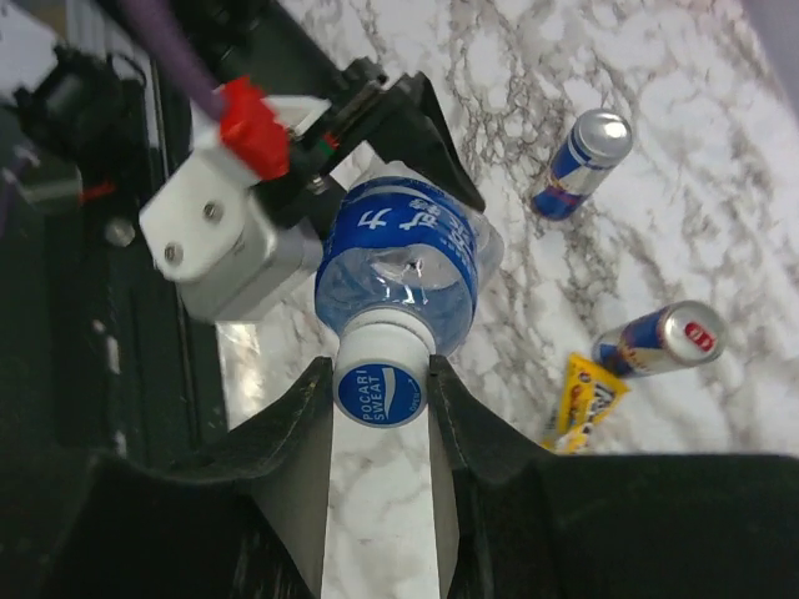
Moving from the yellow snack packet at column 592, row 392 to the bottle at column 408, row 261, does the horizontal pixel coordinate increase?
(a) no
(b) yes
Answer: a
To make 'the yellow snack packet at column 592, row 392 is ___ the camera than the bottle at column 408, row 261' true, which would you put in the blank, farther from or closer to?
(a) closer to
(b) farther from
Answer: b
In a list sorted by increasing x-coordinate, would an object exactly at the image centre come before or after the yellow snack packet at column 592, row 392?
(a) after
(b) before
Answer: b
If a loop walks image rows from top to bottom, which of the bottle at column 408, row 261 or the yellow snack packet at column 592, row 392 does it hit first?
(a) the bottle
(b) the yellow snack packet
Answer: a
